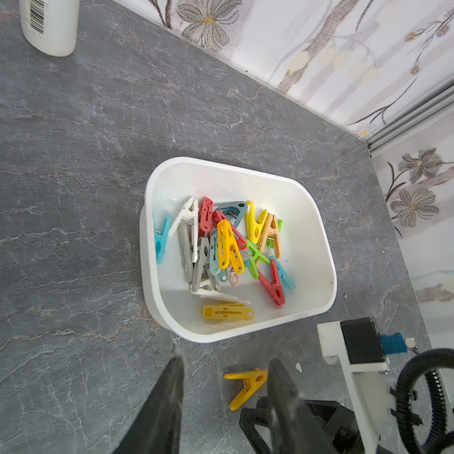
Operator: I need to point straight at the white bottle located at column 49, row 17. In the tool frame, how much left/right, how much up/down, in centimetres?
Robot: To line the gripper up with the white bottle located at column 49, row 17 in its own frame, it should move 16.9cm to the left and 14.5cm up.
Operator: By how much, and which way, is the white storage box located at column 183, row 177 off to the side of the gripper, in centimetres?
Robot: The lateral shift required before the jaws line up with the white storage box located at column 183, row 177 is 4.3cm to the left.
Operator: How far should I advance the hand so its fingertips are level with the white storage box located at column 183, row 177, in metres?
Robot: To be level with the white storage box located at column 183, row 177, the gripper must still advance 0.204m.
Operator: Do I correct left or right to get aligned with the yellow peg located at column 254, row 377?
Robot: Relative to the end effector, the yellow peg located at column 254, row 377 falls on the right.
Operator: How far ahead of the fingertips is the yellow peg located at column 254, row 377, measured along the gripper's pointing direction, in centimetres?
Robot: The approach-axis offset between the TCP and the yellow peg located at column 254, row 377 is 11.3cm.
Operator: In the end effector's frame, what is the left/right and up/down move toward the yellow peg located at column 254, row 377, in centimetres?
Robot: To center the yellow peg located at column 254, row 377 on the tool axis, the gripper moves 3.3cm to the right and 17.5cm down.
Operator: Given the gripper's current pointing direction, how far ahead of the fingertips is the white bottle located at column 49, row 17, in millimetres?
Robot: For the fingertips to be even with the white bottle located at column 49, row 17, the arm must advance 242mm.
